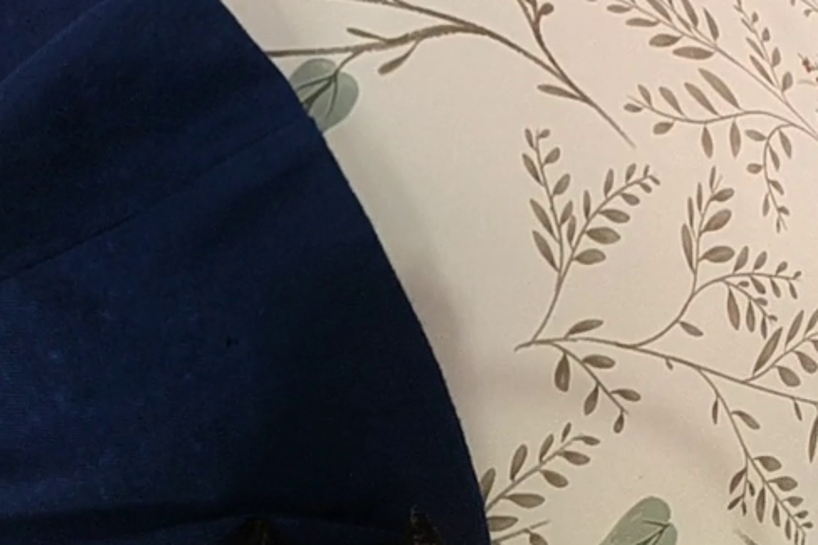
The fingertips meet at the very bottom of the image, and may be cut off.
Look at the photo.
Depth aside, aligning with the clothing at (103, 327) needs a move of 4.2 centimeters left and 3.2 centimeters up.
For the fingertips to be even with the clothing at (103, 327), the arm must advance 1.9 centimeters.
